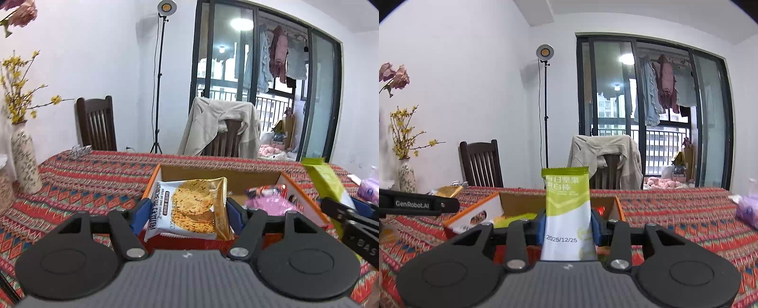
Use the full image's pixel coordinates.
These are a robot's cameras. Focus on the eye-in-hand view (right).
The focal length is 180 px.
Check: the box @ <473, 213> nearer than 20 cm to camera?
no
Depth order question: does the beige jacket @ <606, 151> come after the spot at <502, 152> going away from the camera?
no
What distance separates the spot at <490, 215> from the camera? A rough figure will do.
~42 cm
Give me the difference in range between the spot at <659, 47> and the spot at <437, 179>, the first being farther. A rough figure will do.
~112 cm
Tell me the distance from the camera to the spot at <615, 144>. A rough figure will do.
~119 cm
